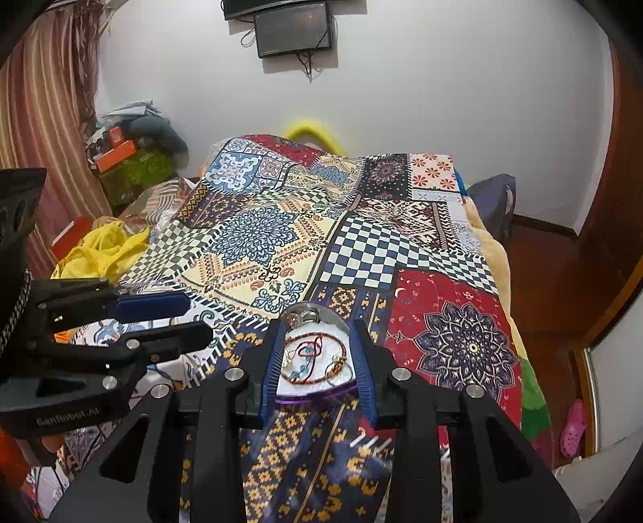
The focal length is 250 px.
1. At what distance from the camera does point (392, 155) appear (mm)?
Depth: 681 millimeters.
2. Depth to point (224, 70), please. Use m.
1.051 meters.
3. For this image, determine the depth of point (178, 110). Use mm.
About 1258 millimeters.
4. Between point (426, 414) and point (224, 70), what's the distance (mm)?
About 1647 millimeters apart.
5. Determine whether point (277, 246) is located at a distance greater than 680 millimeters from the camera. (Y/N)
N
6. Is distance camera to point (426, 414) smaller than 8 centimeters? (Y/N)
Y
